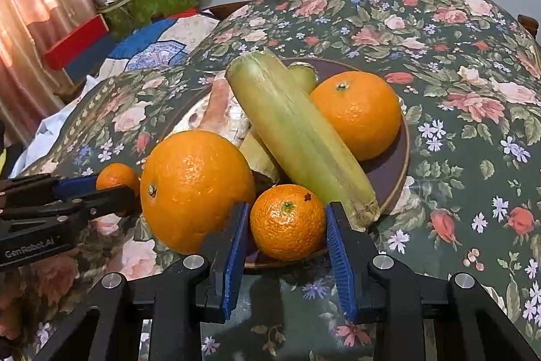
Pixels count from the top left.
Question: With the gripper opened to 6 centimeters, will the green-yellow elongated fruit at (301, 140) fit between the fingers?
Answer: Yes.

